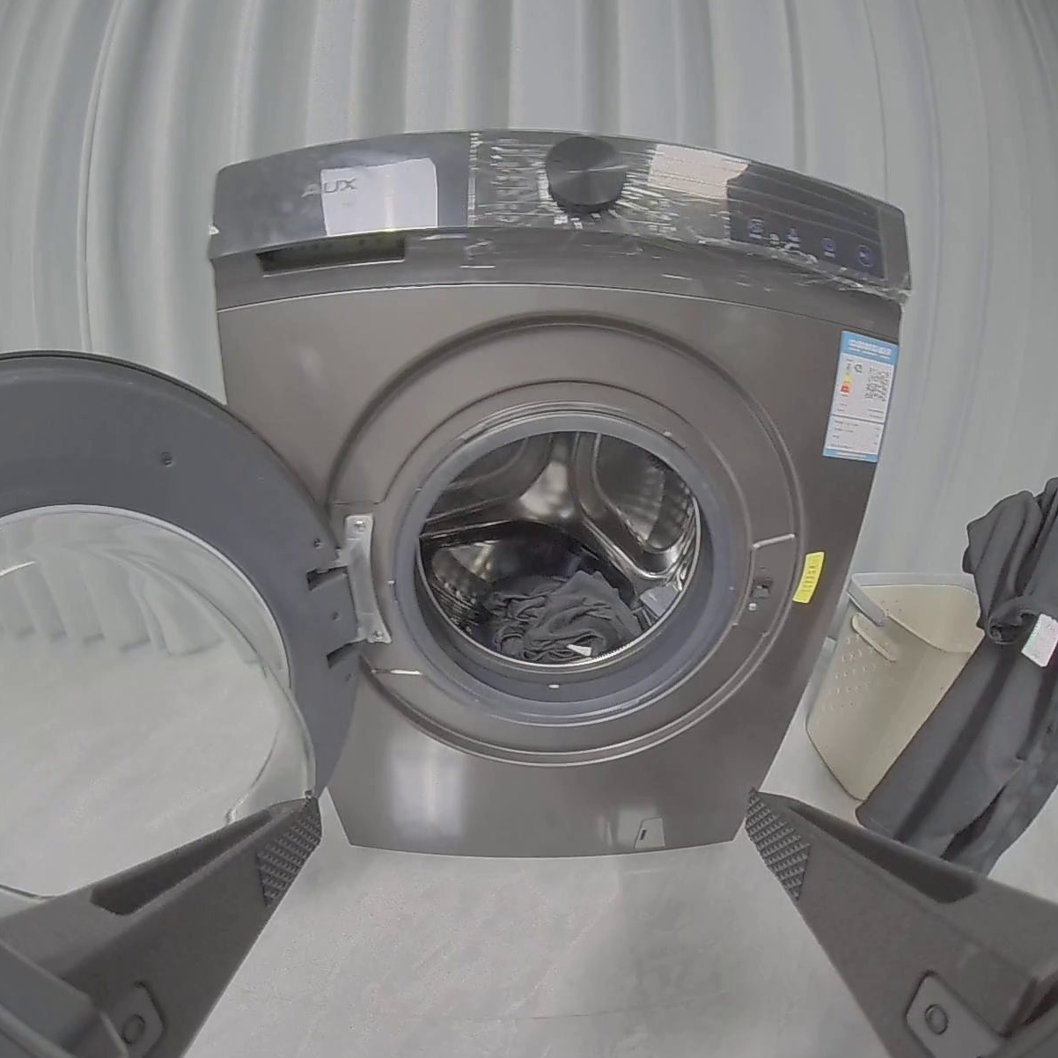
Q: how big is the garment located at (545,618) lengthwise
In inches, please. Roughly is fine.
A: 8 inches.
